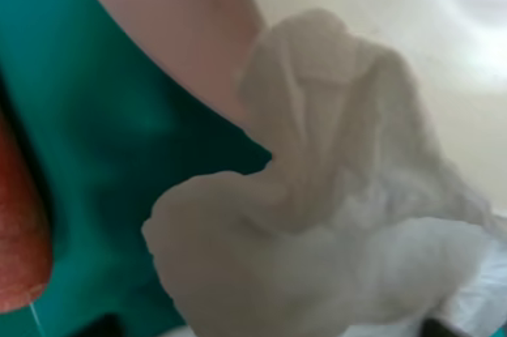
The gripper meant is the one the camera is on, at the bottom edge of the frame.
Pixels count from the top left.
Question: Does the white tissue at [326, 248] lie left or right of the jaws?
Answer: Hmm, right.

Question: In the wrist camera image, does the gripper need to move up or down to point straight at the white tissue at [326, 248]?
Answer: It's up.

